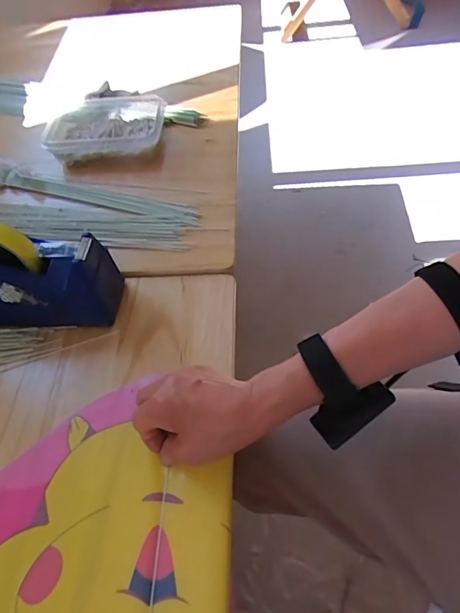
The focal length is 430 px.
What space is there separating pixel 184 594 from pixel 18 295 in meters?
0.33

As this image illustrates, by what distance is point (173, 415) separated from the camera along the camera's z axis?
1.142ft

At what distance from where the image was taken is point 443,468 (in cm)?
37.7

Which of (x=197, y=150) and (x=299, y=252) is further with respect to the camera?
(x=299, y=252)

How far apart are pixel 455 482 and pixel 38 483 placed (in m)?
0.37

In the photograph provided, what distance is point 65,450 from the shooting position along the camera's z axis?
0.42m

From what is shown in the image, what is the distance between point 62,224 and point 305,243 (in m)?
0.71

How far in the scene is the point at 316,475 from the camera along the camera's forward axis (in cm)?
41.1

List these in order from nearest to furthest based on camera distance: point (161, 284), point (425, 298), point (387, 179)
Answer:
point (425, 298)
point (161, 284)
point (387, 179)

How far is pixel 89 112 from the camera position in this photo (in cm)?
71.4

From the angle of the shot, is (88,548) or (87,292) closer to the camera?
(88,548)

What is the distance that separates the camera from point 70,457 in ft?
1.36

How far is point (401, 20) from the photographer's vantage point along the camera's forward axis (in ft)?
5.98

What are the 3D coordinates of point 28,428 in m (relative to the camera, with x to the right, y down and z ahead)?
(-0.203, 0.123, 0.437)

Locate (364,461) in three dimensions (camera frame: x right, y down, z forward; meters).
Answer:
(0.123, 0.142, 0.396)

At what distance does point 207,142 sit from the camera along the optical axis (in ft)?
2.26

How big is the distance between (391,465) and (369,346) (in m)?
0.14

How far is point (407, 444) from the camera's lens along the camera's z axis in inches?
15.42

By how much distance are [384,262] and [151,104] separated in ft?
2.43

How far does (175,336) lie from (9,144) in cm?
52.1

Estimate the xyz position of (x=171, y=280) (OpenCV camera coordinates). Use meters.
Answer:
(-0.073, -0.033, 0.535)

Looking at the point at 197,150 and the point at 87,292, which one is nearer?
the point at 87,292

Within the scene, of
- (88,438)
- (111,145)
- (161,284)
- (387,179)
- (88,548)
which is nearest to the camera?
(88,548)
